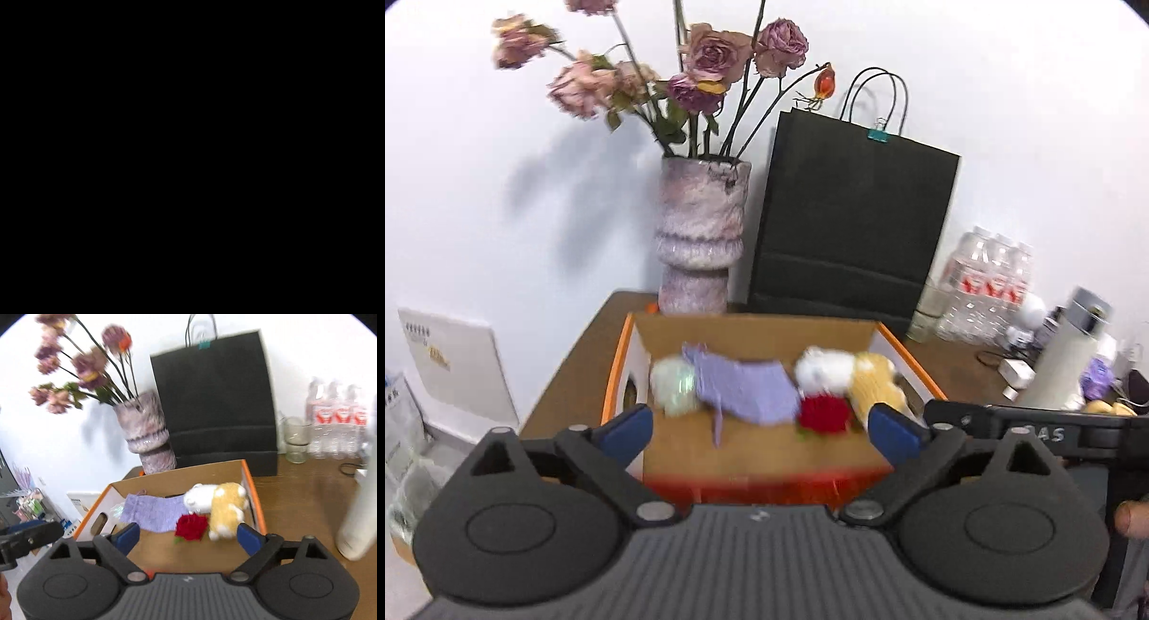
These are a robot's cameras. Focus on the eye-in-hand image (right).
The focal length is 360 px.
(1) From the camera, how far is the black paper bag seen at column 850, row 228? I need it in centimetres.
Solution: 46.4
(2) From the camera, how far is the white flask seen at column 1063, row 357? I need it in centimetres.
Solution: 29.6
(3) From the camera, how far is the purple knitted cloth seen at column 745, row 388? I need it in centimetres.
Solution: 39.6
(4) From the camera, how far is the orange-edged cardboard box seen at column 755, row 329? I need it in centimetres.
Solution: 43.0
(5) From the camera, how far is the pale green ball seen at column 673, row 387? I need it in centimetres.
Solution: 33.0
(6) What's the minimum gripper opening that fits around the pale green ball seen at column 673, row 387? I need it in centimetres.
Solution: 4.5
